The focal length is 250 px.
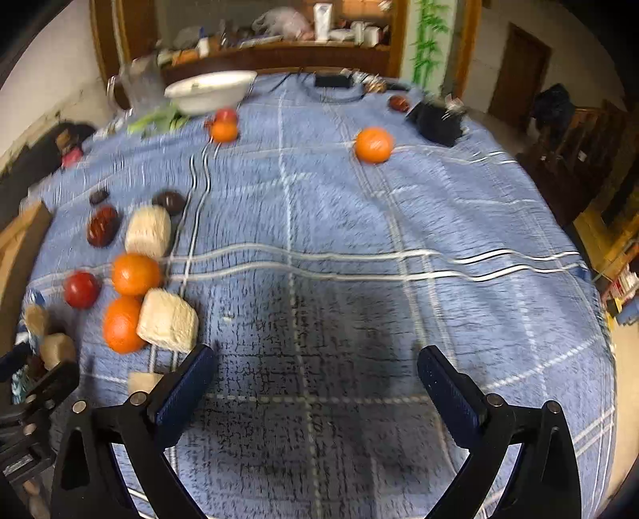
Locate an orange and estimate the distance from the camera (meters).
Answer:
(373, 145), 0.193 meters

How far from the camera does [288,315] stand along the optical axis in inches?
4.91

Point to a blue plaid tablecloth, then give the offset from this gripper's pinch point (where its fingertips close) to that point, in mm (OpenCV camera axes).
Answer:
(359, 224), offset (28, -71, 30)

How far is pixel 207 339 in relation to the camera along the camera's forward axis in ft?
0.40

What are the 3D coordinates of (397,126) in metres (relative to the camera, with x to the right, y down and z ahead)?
(0.109, -0.197, 0.269)

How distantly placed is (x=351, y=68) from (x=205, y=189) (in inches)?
32.11

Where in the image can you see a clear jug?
(141, 86)

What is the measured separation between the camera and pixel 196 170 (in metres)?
0.21

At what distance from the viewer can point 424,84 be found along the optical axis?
0.71m

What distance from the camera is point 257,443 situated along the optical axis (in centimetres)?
9.2

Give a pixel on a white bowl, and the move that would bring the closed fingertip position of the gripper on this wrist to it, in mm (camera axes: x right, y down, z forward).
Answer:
[209,92], offset (-152, -298, 124)

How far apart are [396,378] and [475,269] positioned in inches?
3.67

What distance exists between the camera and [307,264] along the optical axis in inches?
5.70

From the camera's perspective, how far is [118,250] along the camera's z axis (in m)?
0.16

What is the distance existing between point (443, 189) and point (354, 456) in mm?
210

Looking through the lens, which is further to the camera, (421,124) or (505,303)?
(421,124)

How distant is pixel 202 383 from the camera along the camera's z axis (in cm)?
9.0

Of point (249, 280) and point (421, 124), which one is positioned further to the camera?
point (421, 124)

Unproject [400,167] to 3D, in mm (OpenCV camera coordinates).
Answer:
(80, -102, 205)

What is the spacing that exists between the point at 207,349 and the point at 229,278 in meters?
0.05

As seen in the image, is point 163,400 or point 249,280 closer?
point 163,400
